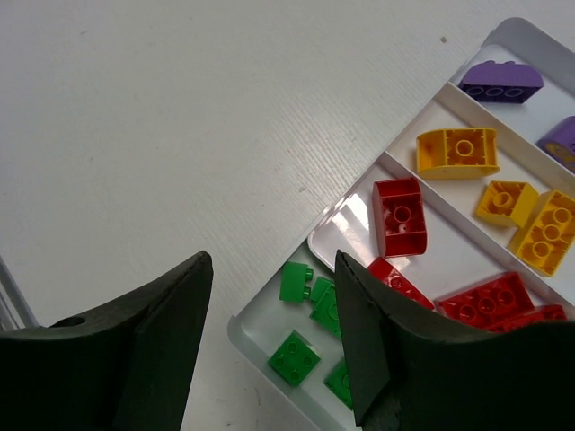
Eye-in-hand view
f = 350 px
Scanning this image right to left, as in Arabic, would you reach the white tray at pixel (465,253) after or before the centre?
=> before
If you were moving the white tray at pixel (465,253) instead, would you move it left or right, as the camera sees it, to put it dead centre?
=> left
